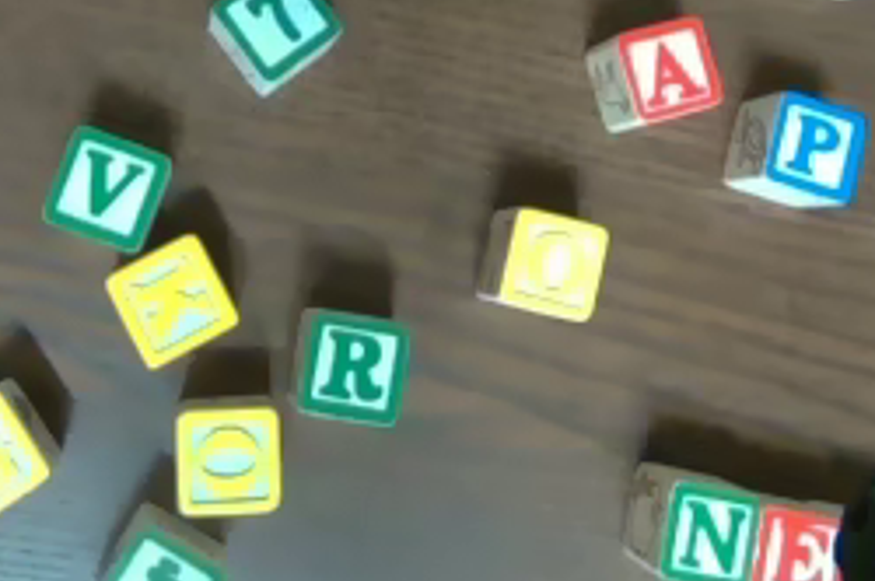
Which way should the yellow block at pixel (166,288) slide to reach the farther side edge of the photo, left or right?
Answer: Right.
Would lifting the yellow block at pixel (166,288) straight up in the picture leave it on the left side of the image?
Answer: Yes.
